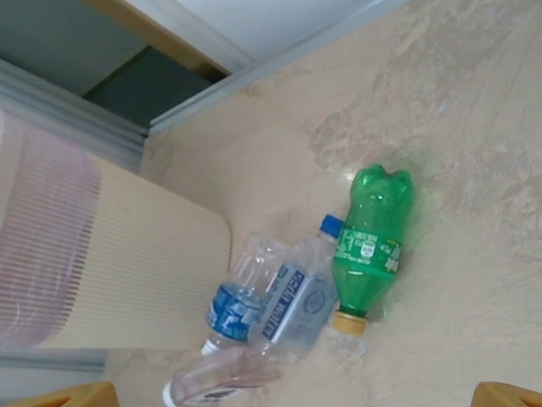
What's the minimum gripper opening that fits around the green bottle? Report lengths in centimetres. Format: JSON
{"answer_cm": 5.6}
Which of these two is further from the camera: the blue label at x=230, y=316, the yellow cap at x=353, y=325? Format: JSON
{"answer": "blue label"}
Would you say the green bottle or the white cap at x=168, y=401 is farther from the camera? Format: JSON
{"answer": "white cap"}
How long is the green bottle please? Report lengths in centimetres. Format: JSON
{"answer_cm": 15.1}
